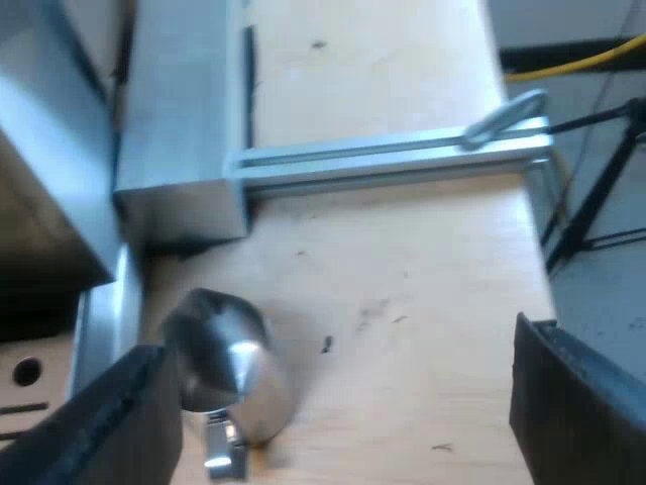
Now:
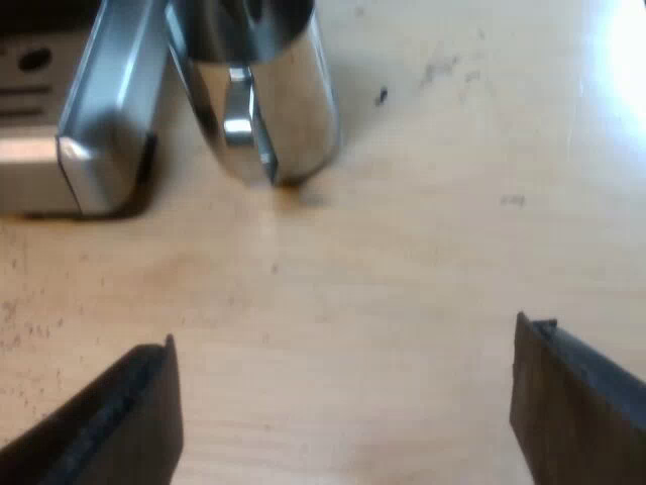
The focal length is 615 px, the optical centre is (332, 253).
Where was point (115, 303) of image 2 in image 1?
out of view
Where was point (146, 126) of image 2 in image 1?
hidden
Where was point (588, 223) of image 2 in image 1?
[503, 469]
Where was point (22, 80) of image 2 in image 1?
[20, 396]
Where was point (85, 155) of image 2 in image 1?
hidden
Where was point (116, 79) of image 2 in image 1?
hidden
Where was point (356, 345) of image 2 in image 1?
out of view
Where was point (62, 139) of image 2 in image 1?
hidden
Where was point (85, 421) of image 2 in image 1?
on the gripper
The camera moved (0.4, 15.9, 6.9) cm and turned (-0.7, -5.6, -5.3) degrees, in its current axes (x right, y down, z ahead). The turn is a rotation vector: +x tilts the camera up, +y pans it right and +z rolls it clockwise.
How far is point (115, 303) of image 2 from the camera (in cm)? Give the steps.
Same point in image 1: out of view, so can't triangulate
Depth by eye ≈ 32.7 cm
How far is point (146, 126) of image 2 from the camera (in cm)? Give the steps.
Same point in image 1: hidden, so can't triangulate
Depth by eye ≈ 35.5 cm
